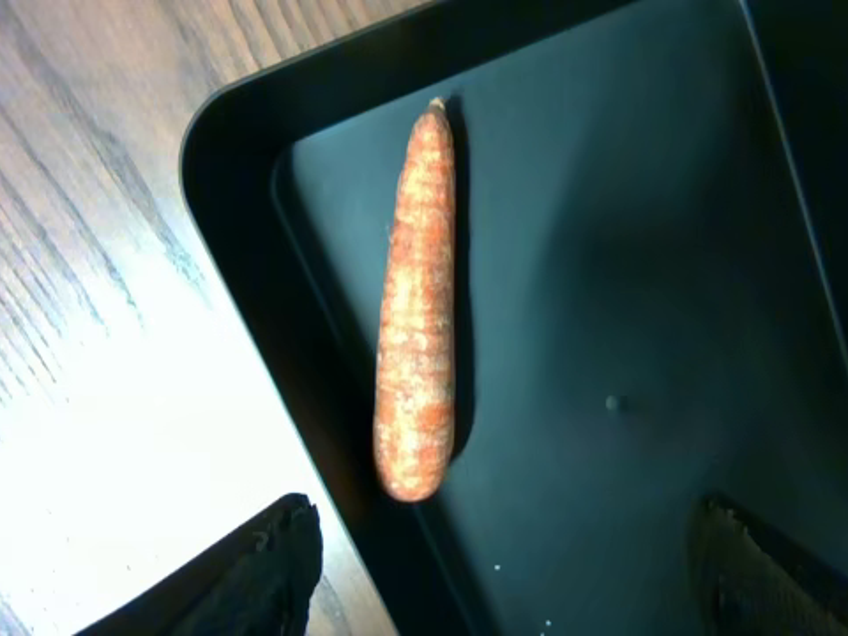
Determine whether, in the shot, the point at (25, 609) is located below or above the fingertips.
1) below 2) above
1
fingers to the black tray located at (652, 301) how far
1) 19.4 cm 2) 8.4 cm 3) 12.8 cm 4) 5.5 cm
3
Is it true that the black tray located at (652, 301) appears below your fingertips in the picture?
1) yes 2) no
2
